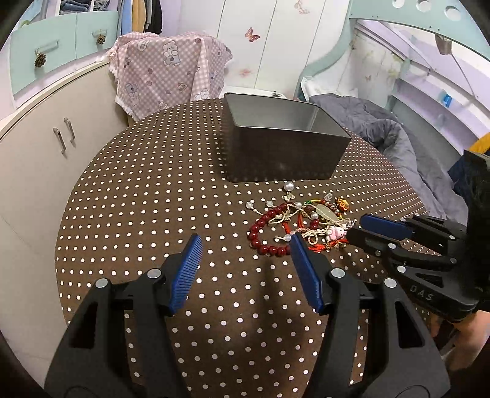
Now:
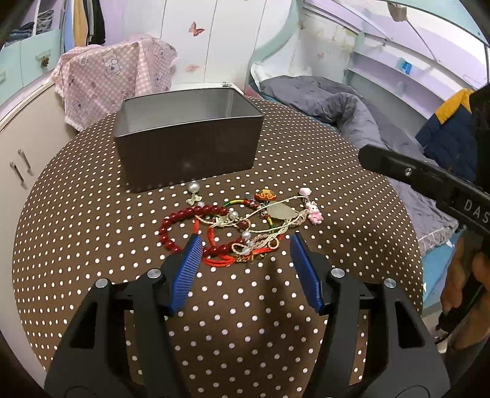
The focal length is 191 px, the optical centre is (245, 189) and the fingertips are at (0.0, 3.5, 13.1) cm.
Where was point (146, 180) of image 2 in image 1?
[245, 172]
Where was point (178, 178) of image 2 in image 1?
[272, 176]
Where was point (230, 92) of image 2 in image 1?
[315, 109]
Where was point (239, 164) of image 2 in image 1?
[321, 174]
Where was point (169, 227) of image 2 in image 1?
[272, 217]
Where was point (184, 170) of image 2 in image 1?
[278, 170]
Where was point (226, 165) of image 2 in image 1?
[311, 172]
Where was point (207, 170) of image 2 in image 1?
[295, 174]
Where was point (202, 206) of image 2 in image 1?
[298, 203]
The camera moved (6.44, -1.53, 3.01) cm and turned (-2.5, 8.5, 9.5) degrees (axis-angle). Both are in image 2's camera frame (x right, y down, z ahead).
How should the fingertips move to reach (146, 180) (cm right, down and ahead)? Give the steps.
In image 1: (245, 172)
Lens distortion: too large to triangulate
Estimated depth ~ 16.4 cm
Right of the camera ~ -9.4 cm
Down from the camera ~ -0.9 cm
Offset = (right, down, depth) - fingertips = (-9.4, -0.9, 16.4) - (0.0, 3.5, 13.1) = (-9.4, -4.4, 3.3) cm
Would the fingertips close on that exact spot? no
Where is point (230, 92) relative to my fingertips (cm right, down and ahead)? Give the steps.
In image 1: (315, 109)
Lens distortion: too large to triangulate
Estimated depth ~ 22.7 cm
Right of the camera ~ -2.0 cm
Down from the camera ~ -12.7 cm
Offset = (right, down, depth) - fingertips = (-2.0, -12.7, 22.7) - (0.0, 3.5, 13.1) = (-2.0, -16.2, 9.6) cm
Would the fingertips close on that exact spot? no
